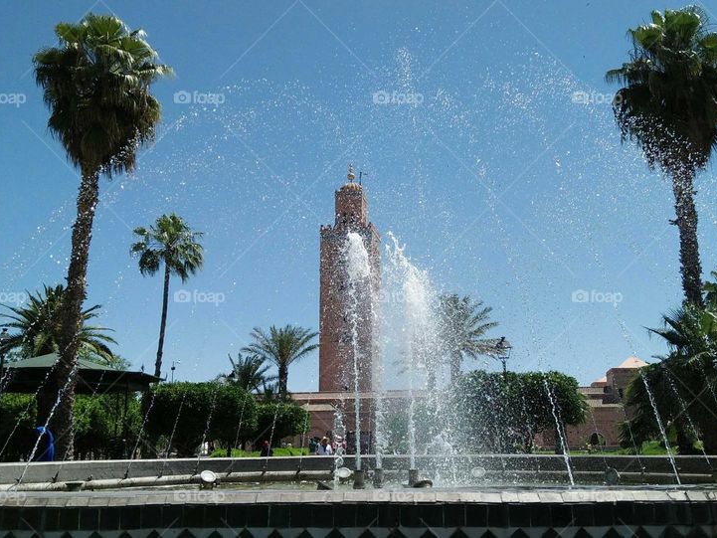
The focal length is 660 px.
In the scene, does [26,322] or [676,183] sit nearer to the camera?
[676,183]

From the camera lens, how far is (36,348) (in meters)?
27.2

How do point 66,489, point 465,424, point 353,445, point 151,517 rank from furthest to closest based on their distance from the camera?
point 465,424, point 353,445, point 66,489, point 151,517

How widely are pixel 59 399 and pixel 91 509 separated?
11916mm

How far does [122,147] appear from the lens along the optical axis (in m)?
16.1

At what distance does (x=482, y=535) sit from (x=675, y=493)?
89 centimetres

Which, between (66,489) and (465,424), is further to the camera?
(465,424)

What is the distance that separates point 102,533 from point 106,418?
2388 cm

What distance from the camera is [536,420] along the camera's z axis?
38657mm

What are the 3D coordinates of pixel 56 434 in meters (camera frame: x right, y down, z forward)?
(-6.20, 3.39, 13.74)

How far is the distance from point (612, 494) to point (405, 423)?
99.6 ft

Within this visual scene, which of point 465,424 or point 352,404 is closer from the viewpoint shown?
point 465,424

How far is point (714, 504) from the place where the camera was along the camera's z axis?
2.78 m

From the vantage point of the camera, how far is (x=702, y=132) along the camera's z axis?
659 inches

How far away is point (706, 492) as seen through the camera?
2.84 m

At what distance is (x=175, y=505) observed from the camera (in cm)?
279

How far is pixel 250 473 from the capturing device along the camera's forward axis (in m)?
9.90

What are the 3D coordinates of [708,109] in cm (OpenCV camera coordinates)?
(884, -401, 1639)

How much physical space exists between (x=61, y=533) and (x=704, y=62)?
60.6ft

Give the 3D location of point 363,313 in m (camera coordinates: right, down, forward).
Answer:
(0.35, 2.98, 43.85)

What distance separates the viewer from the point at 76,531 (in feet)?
9.27

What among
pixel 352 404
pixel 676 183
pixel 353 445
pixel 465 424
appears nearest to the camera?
pixel 676 183

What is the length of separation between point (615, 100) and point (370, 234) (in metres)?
37.8
